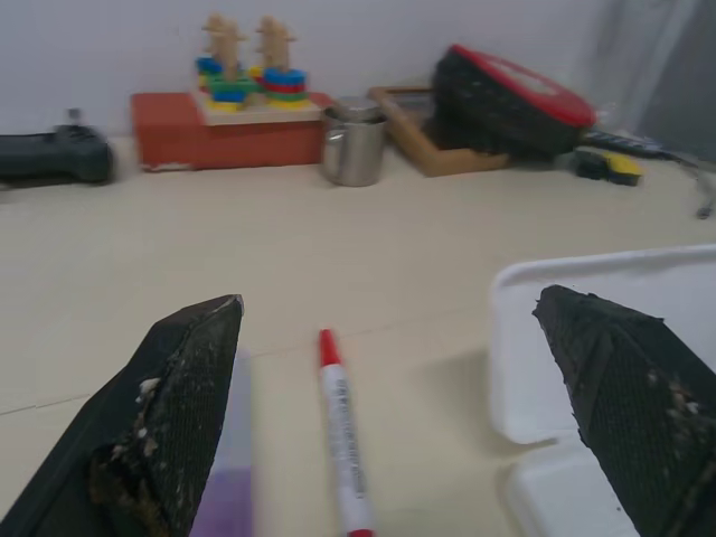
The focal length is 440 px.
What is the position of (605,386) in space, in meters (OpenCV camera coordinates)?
(0.044, 0.021, 0.078)

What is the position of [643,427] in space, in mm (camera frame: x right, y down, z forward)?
(45, 25, 69)

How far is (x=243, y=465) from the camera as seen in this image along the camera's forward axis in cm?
21.1

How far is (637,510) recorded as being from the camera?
0.07 meters

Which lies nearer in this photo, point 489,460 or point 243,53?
point 489,460

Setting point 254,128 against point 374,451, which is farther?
point 254,128

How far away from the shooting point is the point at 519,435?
0.734 feet

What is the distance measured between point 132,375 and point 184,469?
17 millimetres

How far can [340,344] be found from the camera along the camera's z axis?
0.949 feet

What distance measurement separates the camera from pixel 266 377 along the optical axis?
26.3 centimetres

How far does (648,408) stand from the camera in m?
0.07

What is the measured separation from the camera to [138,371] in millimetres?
66

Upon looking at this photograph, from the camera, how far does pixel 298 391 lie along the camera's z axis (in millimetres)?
256

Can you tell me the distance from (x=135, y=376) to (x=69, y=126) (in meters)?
0.51

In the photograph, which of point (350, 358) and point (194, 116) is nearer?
point (350, 358)

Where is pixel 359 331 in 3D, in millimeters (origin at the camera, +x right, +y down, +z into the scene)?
(1, 42, 299)

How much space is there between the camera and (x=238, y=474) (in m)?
0.21

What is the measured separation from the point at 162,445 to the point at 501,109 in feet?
1.71

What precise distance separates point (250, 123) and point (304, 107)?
6.2 cm

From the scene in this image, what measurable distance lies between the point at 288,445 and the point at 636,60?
0.79 meters

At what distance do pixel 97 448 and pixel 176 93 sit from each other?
0.56 meters

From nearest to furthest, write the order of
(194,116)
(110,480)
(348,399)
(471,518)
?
1. (110,480)
2. (471,518)
3. (348,399)
4. (194,116)

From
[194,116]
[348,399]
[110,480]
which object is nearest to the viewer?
[110,480]
